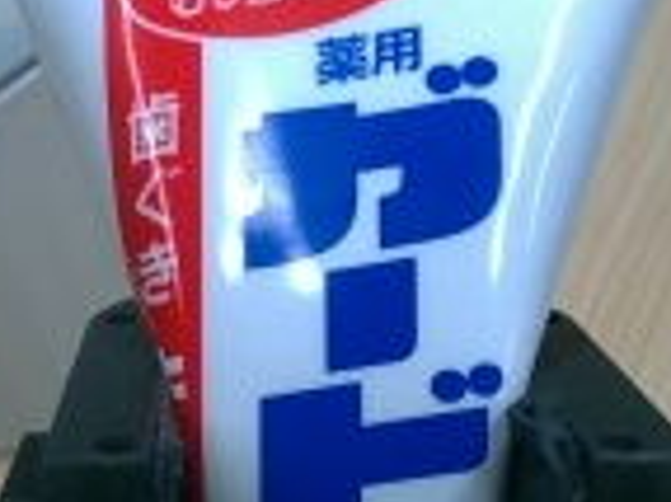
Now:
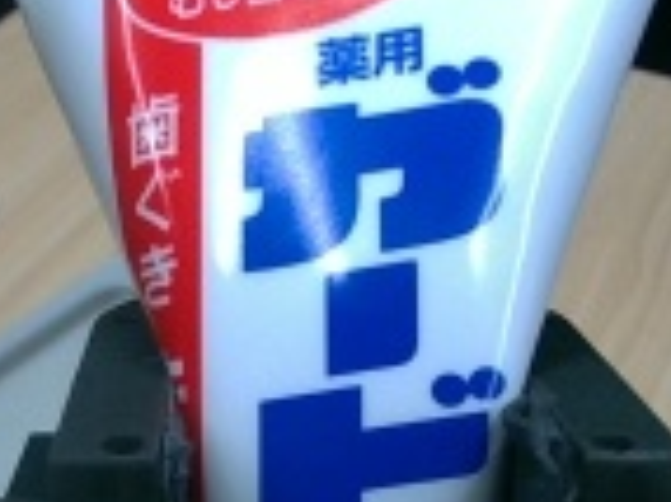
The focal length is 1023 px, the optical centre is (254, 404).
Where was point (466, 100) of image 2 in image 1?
moved
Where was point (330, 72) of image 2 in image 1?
moved
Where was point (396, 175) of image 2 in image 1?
moved
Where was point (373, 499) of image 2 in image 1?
moved
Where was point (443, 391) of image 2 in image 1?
moved
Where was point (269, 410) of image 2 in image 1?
moved
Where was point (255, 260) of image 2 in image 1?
moved
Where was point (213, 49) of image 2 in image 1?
moved
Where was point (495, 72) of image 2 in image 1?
moved
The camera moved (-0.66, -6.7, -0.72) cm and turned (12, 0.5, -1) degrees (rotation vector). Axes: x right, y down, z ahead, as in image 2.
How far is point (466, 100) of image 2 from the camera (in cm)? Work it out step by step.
In image 1: it moved, so can't triangulate
Depth by eye ≈ 8.4 cm
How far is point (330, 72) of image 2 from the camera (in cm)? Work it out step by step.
In image 1: it moved, so can't triangulate
Depth by eye ≈ 8.3 cm
